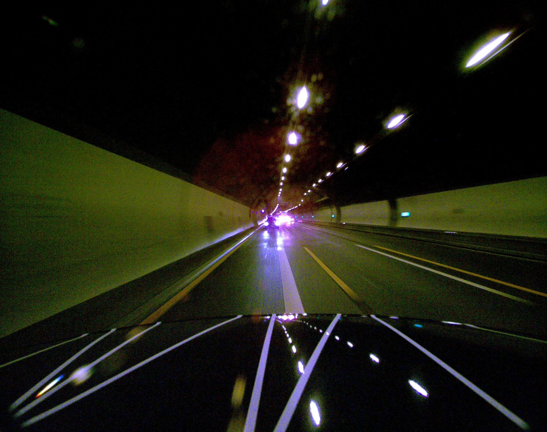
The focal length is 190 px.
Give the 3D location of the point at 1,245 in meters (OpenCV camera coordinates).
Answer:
(-3.75, 0.37, 2.64)

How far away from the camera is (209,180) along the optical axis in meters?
9.99

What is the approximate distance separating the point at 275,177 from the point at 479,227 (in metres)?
20.6

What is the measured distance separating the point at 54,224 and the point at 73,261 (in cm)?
74

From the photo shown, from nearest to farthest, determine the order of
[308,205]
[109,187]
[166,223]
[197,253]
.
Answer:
1. [109,187]
2. [166,223]
3. [197,253]
4. [308,205]

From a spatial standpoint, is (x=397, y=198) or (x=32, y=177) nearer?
(x=32, y=177)

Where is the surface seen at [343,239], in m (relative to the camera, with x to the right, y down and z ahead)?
(4.73, 1.45, 13.18)

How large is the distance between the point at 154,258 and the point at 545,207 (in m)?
17.1

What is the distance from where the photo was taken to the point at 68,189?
352 cm

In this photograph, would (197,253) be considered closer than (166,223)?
No

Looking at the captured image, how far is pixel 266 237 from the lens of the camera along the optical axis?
50.8 feet

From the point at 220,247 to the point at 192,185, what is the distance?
11.6 ft

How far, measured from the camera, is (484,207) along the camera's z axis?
11.9 meters

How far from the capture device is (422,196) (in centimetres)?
1654

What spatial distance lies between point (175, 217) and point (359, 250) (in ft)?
26.3

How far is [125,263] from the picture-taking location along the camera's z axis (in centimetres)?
462

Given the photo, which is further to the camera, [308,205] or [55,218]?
[308,205]

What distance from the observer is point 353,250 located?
8.96m

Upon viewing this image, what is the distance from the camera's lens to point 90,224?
12.9ft

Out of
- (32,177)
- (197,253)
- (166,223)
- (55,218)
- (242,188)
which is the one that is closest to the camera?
(32,177)

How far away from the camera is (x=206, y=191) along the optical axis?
10.1 m

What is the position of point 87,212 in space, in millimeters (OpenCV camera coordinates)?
(-3786, -123, 3883)

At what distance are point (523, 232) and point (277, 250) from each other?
42.2 ft
